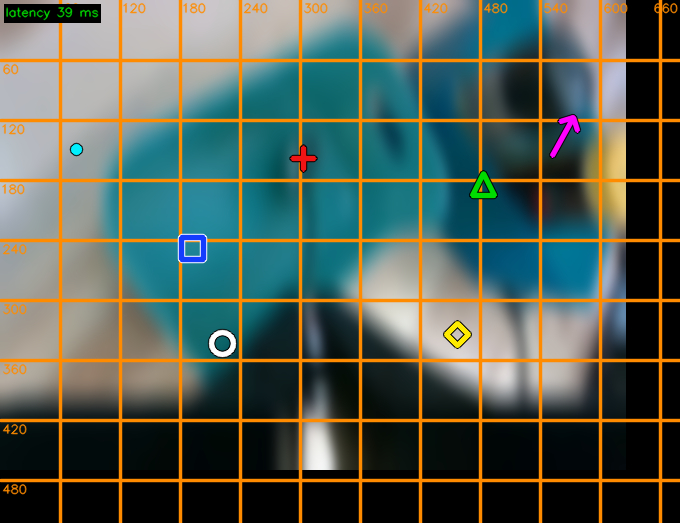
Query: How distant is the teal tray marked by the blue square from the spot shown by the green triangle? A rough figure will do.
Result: 163 millimeters
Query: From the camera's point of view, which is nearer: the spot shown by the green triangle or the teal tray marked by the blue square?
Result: the teal tray marked by the blue square
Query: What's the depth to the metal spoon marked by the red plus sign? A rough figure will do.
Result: 215 millimeters
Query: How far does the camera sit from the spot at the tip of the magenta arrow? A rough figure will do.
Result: 205 millimeters
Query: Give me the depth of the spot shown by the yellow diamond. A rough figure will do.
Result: 318 millimeters
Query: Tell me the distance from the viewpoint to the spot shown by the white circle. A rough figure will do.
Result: 198 millimeters
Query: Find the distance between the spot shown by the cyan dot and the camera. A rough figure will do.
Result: 170 millimeters
